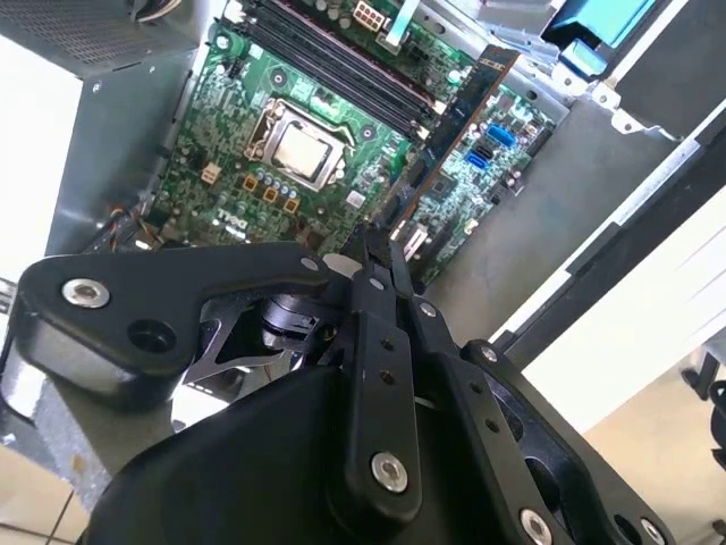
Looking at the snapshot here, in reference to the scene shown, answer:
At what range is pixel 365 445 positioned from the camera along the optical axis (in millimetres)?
65

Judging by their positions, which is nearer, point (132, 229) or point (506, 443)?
point (506, 443)

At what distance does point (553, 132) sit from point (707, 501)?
2.622 meters

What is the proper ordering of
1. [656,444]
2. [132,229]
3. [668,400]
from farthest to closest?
[656,444], [668,400], [132,229]

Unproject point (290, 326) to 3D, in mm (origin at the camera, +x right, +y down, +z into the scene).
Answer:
(-17, 13, 109)

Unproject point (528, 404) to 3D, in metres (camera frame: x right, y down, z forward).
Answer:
(0.038, 0.030, 0.101)

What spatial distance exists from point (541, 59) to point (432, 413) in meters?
0.200

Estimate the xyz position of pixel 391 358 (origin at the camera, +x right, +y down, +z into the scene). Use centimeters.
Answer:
(0.6, 1.7, 8.8)

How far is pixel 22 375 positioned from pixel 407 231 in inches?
13.03

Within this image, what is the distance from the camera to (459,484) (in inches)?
2.87

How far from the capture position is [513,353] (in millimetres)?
251

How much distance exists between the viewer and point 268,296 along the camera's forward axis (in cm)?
10.5

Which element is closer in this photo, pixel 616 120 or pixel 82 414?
pixel 82 414

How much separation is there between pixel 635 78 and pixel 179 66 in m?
0.272

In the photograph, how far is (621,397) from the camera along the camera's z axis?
520 mm

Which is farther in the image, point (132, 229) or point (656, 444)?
point (656, 444)

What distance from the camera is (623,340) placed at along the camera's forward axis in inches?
18.42

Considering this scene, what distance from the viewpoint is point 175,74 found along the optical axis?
0.301 m

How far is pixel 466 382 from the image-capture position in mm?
90

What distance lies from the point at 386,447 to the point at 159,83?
29.0 centimetres

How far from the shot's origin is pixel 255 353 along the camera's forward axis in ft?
0.348

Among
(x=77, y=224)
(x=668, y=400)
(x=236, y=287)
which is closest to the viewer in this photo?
(x=236, y=287)

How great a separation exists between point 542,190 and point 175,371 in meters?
0.307
